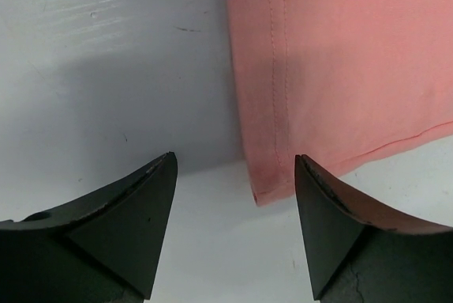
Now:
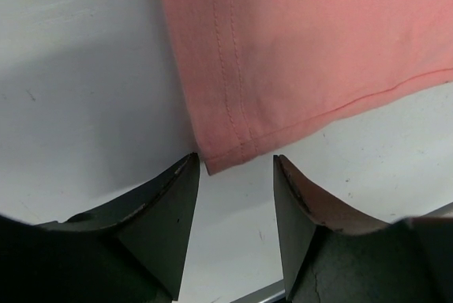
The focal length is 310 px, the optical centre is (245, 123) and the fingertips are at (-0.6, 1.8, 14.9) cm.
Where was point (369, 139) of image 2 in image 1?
[397, 179]
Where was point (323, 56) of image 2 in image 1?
[358, 108]
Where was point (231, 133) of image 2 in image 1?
[278, 171]
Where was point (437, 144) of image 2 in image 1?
out of view
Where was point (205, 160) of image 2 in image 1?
[254, 192]
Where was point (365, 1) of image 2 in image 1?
[395, 63]
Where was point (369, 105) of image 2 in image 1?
[397, 149]
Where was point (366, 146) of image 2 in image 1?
[393, 185]
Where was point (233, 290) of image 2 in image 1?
out of view
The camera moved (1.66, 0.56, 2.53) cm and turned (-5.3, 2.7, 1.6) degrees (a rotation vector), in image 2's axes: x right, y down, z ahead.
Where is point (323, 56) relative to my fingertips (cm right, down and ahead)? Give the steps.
In image 1: (358, 108)
Lens distortion: small
Without the rotation = (358, 108) rotated by (5.3, -2.7, -1.6) degrees = (342, 77)
Disparity in y = 77 - 56 = 21 px
Pixels from centre = 77 - 123 = -46 px
Depth = (focal length * move down - pixels from centre * move ahead) / disparity = (310 * 0.56 - (-46) * 2.53) / 21 = (173.6 - (-116.38)) / 21 = 289.98 / 21 = 13.8 cm
Right of the camera = (x - centre x) * depth / focal length = (323 - 245) * 13.8 / 310 = 3.5 cm
Down from the camera = (y - centre y) * depth / focal length = (56 - 123) * 13.8 / 310 = -3.0 cm
From the fingertips = (right, down, depth) - fingertips = (3.5, -3.0, 13.8) - (-0.6, 1.8, 14.9) = (4.1, -4.8, -1.1) cm
Between the fingers? no
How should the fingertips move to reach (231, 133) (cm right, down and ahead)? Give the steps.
In image 1: (278, 171)
Lens distortion: small
Without the rotation = (278, 171) rotated by (5.3, -2.7, -1.6) degrees = (264, 141)
Disparity in x = 264 - 231 = 33 px
Pixels from centre = 264 - 245 = 19 px
Depth = (focal length * move right - pixels from centre * move ahead) / disparity = (310 * 1.66 - 19 * 2.53) / 33 = (514.6 - 48.07) / 33 = 466.53 / 33 = 14.1 cm
Right of the camera = (x - centre x) * depth / focal length = (231 - 245) * 14.1 / 310 = -0.6 cm
Down from the camera = (y - centre y) * depth / focal length = (133 - 123) * 14.1 / 310 = 0.5 cm
From the fingertips = (right, down, depth) - fingertips = (-0.6, 0.5, 14.1) - (-0.6, 1.8, 14.9) = (0.0, -1.3, -0.8) cm
Between the fingers? maybe
